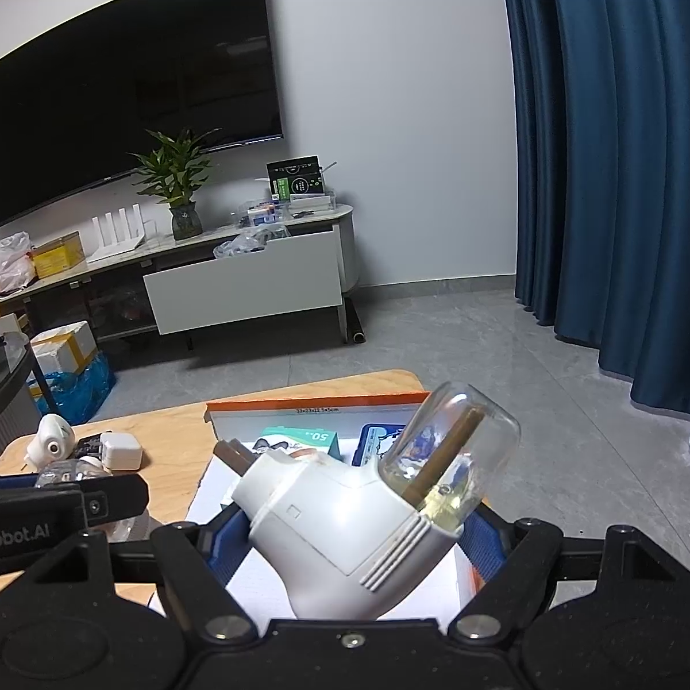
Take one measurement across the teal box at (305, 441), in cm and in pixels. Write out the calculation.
Actual span ≈ 7.3 cm
Edge pixels: (259, 437), (338, 445)
Span in the image = √((338 − 259)² + (445 − 437)²) = 79 px
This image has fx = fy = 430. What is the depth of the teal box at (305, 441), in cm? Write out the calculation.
Distance from the camera = focal length × actual span ÷ span in the image = 430 × 7.3 ÷ 79 = 39.7 cm
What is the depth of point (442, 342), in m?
1.47
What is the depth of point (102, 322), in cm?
142.5
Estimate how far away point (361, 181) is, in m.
1.55
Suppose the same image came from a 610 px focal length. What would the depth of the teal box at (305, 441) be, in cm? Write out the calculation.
Distance from the camera = focal length × actual span ÷ span in the image = 610 × 7.3 ÷ 79 = 56.4 cm
